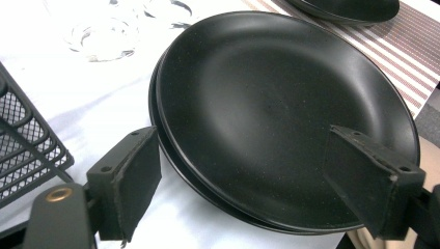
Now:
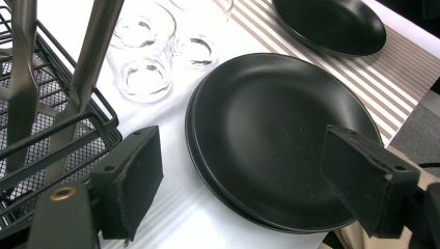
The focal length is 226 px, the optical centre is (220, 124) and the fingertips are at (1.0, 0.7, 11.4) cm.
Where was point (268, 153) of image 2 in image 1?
[261, 127]
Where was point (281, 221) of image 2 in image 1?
[281, 216]
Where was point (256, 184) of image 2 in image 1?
[245, 167]
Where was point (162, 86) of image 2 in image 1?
[125, 50]
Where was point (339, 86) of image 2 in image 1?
[350, 51]
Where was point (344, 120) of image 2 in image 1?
[357, 90]
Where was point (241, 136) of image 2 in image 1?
[225, 107]
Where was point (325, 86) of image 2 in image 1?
[332, 51]
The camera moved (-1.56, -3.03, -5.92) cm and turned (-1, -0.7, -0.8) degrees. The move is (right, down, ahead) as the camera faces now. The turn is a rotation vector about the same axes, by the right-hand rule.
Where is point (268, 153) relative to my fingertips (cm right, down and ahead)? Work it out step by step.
Same point in image 1: (261, 127)
Lens distortion: small
Without the rotation = (261, 127) rotated by (1, 0.7, 0.8) degrees = (264, 124)
Shift in y = 124 - 153 = -29 px
Pixels from centre = 124 - 124 = 0 px
Depth = (focal length * move down - pixels from centre * move ahead) / shift = (226 * (-3.03) - 0 * (-5.92)) / (-29) = (-684.78 - 0) / (-29) = -684.78 / (-29) = 23.6 cm
Right of the camera = (x - centre x) * depth / focal length = (268 - 220) * 23.6 / 226 = 5.0 cm
Down from the camera = (y - centre y) * depth / focal length = (153 - 124) * 23.6 / 226 = 3.0 cm
From the fingertips = (right, down, depth) - fingertips = (5.0, 3.0, 23.6) - (1.0, 0.7, 11.4) = (4.0, 2.3, 12.2) cm
If I closed now, would that point be between the fingertips? no
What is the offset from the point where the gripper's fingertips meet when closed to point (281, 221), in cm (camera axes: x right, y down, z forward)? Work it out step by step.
Same point in image 1: (281, 216)
Lens distortion: small
Without the rotation = (281, 216) rotated by (1, 0.7, 0.8) degrees = (282, 213)
Shift in y = 213 - 221 = -8 px, too small to triangulate
Depth by eye: about 18.7 cm
Right of the camera = (x - centre x) * depth / focal length = (281 - 220) * 18.7 / 226 = 5.0 cm
Down from the camera = (y - centre y) * depth / focal length = (221 - 124) * 18.7 / 226 = 8.0 cm
From the fingertips = (right, down, depth) - fingertips = (5.0, 8.0, 18.7) - (1.0, 0.7, 11.4) = (4.0, 7.3, 7.3) cm
If I closed now, would that point be between the fingertips? no
